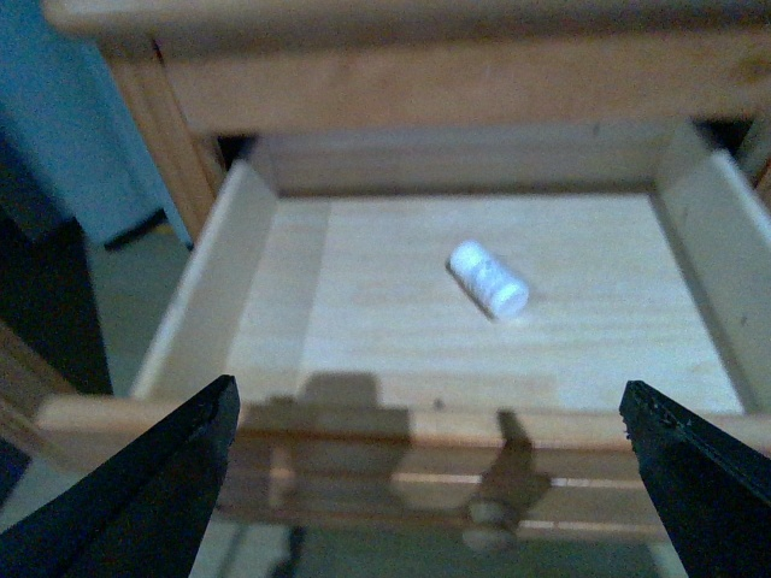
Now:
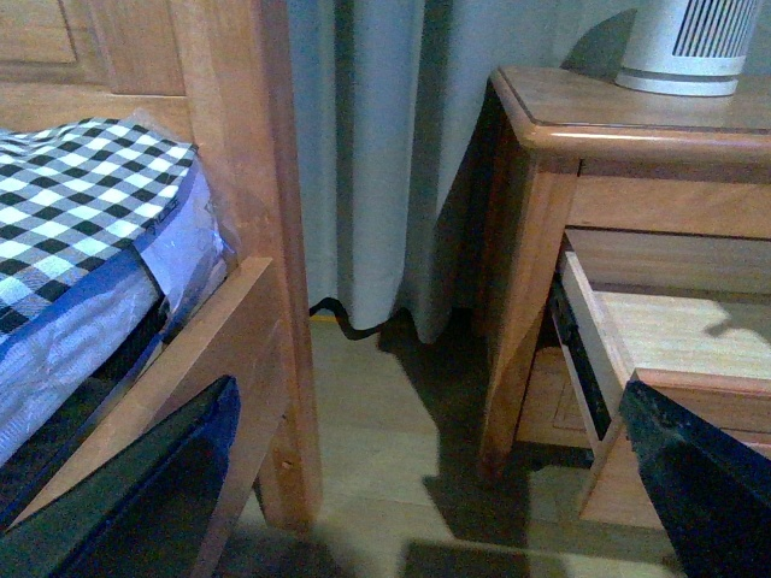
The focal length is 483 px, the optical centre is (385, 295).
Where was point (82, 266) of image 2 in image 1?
out of view
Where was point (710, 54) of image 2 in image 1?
out of view
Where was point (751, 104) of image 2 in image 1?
out of view
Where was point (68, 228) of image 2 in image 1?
out of view
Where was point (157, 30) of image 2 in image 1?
out of view
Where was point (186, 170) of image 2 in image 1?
out of view
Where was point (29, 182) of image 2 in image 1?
out of view
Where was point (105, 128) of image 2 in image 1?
out of view
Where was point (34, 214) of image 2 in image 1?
out of view
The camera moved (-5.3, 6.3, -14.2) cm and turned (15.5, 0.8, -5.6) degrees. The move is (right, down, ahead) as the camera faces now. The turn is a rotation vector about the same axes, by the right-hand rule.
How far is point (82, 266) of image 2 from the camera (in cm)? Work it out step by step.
Same point in image 1: out of view, so can't triangulate
Depth: about 22.2 cm
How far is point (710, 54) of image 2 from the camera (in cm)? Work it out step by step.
Same point in image 1: out of view, so can't triangulate
Depth: about 49.3 cm
